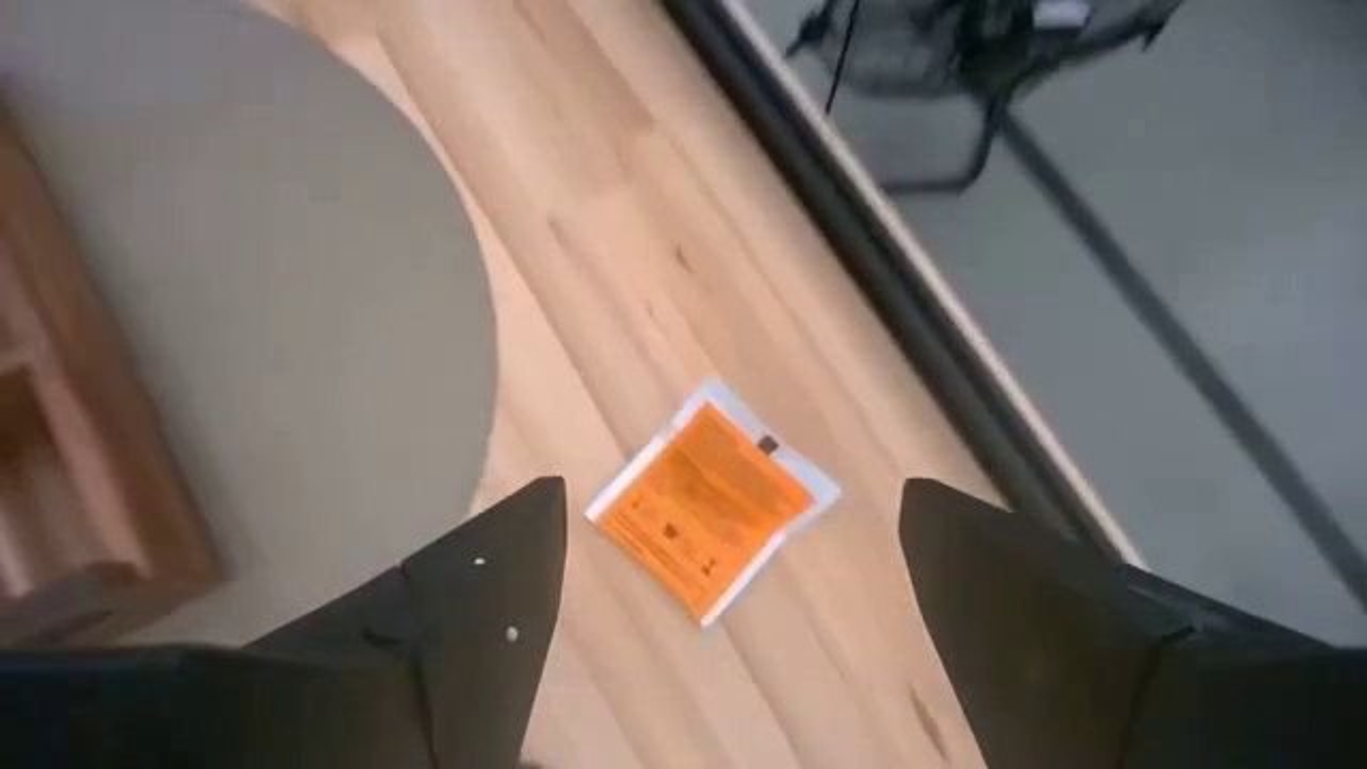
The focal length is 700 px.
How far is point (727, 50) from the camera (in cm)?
33.5
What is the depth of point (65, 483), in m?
0.241
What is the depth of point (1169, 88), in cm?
153.6
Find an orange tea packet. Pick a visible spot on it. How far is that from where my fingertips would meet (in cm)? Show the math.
Where the fingertips would meet: at (743, 507), depth ~ 10.9 cm
Orange tea packet: at (710, 498), depth ~ 27.8 cm
Forward = object depth - fingertip depth = 27.8 - 10.9 = 16.9 cm
Right of the fingertips ~ 0.3 cm
Down from the fingertips ~ 2.5 cm
Total distance = sqrt(forward**2 + right**2 + down**2) = sqrt(16.9**2 + 0.3**2 + 2.5**2) = 17.1 cm
